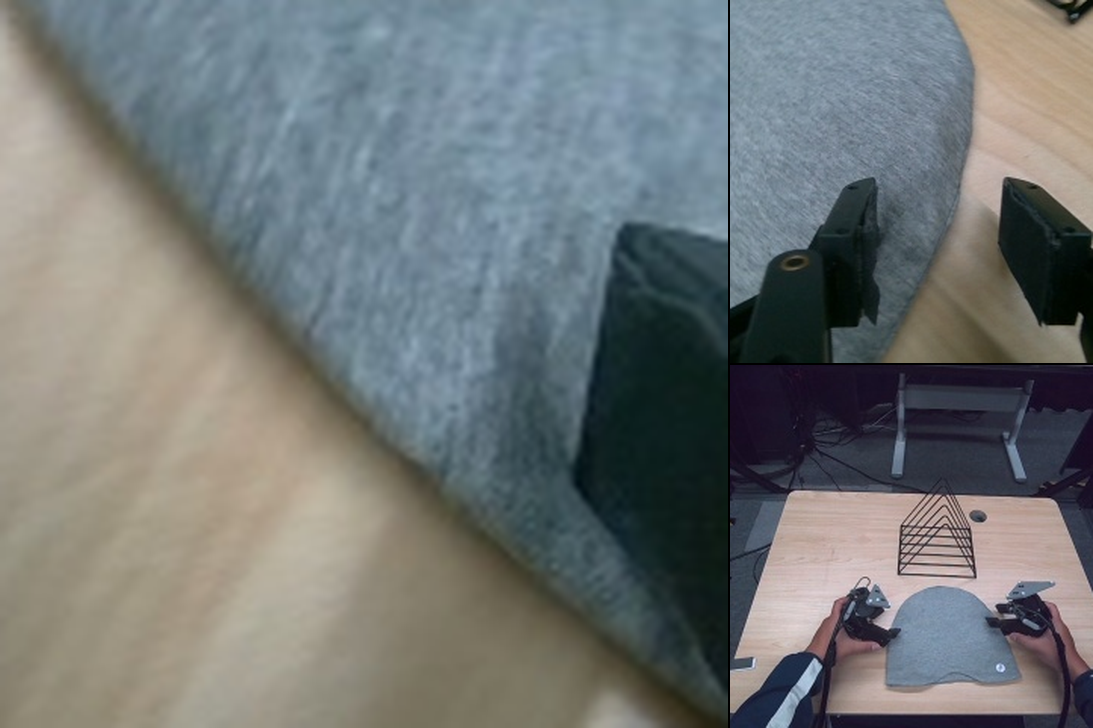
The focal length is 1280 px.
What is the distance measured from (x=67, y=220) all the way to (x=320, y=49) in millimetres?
29

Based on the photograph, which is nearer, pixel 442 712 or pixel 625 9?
pixel 442 712

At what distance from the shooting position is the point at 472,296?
0.115 metres

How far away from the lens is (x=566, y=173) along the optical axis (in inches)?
4.78

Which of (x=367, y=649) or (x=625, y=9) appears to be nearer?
(x=367, y=649)

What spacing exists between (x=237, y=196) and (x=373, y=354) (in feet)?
0.061

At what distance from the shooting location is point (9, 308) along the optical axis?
4.17 inches

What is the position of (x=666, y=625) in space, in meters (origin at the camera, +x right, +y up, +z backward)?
(0.023, -0.021, -0.108)

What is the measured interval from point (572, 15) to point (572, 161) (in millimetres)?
16

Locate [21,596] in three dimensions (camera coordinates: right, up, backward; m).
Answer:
(-0.027, -0.018, -0.098)

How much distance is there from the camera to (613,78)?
12.6 cm

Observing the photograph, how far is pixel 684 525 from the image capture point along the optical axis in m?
0.089

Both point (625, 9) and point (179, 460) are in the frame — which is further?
point (625, 9)

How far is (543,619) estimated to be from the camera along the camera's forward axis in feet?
0.353

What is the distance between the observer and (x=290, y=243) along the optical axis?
0.372ft

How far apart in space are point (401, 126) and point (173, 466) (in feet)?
0.127

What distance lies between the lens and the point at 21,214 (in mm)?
109

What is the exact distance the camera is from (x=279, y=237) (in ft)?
0.372

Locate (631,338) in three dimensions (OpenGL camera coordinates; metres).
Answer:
(0.017, 0.002, -0.093)

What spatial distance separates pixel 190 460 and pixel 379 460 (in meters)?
0.016

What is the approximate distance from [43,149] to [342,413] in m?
0.035
